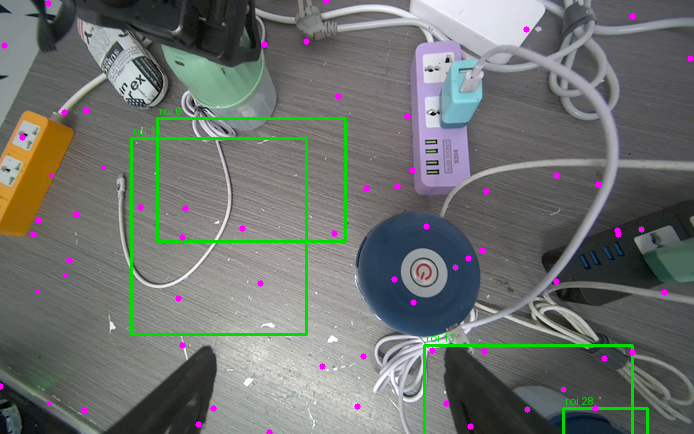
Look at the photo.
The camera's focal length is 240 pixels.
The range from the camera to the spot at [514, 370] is 24 centimeters.
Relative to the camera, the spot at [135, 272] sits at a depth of 31 centimeters.
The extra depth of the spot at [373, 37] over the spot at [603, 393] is 9 centimeters.
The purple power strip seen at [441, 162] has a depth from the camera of 25 centimeters.
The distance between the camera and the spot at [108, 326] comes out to 31 centimeters.
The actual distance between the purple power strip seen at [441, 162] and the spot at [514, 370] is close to 21 centimeters.
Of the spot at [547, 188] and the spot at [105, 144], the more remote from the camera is the spot at [105, 144].
